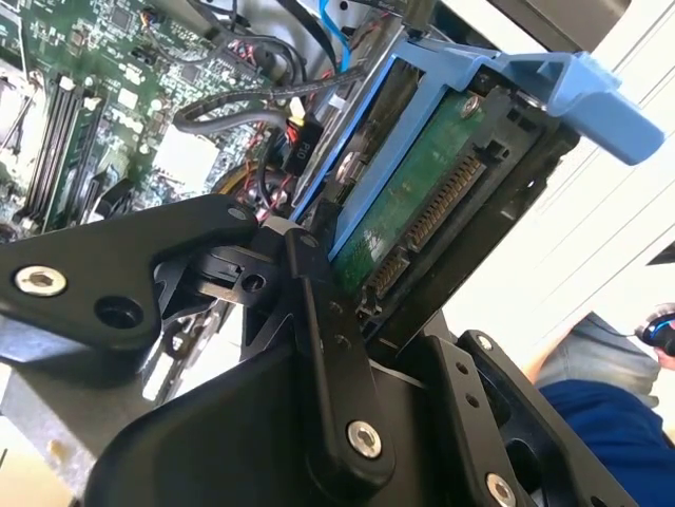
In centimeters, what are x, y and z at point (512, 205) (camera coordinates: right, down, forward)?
(4.0, -1.0, 9.4)

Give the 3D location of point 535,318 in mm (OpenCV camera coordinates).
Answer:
(223, 75, 465)

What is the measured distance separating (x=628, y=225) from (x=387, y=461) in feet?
1.447

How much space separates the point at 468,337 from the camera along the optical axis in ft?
0.390

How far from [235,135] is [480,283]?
28.8 cm

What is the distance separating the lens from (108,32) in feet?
1.037

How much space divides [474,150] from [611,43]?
32.9 cm

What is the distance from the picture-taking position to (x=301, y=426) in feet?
0.231

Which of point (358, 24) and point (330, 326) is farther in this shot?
point (358, 24)

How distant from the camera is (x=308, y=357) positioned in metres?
0.078

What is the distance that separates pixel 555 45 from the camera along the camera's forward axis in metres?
0.180

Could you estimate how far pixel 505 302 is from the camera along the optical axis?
0.455 metres

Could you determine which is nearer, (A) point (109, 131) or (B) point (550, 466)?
(B) point (550, 466)

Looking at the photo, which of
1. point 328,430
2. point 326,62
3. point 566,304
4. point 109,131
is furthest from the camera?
point 566,304

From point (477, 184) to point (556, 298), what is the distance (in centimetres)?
41.7

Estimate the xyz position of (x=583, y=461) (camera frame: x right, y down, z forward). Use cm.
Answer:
(5.5, 4.6, 9.1)

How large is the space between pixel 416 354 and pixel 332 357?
0.127ft

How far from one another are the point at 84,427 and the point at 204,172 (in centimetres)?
32.9

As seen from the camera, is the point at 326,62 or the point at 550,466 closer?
the point at 550,466

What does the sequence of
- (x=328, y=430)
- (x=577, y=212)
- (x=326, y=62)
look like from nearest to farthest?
1. (x=328, y=430)
2. (x=326, y=62)
3. (x=577, y=212)

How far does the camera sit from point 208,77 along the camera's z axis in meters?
0.329

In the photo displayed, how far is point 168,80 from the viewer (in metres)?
0.332

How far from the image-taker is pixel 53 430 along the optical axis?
61 mm
